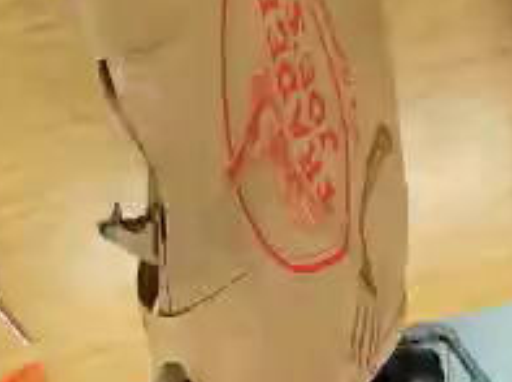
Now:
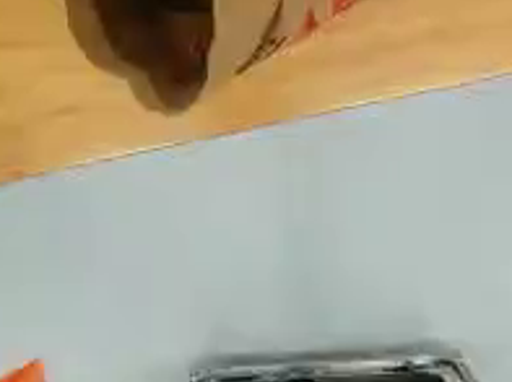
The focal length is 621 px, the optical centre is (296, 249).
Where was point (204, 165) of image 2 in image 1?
hidden
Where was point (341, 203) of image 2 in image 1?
hidden
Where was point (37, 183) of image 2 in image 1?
hidden
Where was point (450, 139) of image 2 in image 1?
hidden
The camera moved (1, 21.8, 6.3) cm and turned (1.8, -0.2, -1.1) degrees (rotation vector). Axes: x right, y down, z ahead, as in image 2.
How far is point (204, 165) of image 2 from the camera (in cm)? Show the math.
Same point in image 1: hidden, so can't triangulate
Depth by eye ≈ 120.3 cm
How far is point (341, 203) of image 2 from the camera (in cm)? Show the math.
Same point in image 1: hidden, so can't triangulate
Depth by eye ≈ 123.1 cm
